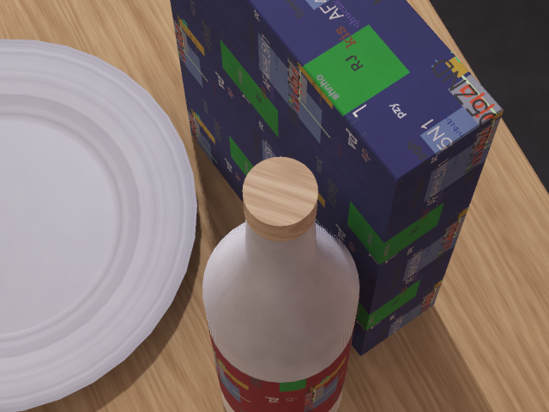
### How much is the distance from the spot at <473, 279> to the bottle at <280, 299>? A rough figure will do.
0.27 m

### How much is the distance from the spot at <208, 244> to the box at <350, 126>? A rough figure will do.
0.28 m

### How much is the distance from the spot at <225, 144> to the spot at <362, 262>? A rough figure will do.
0.16 m

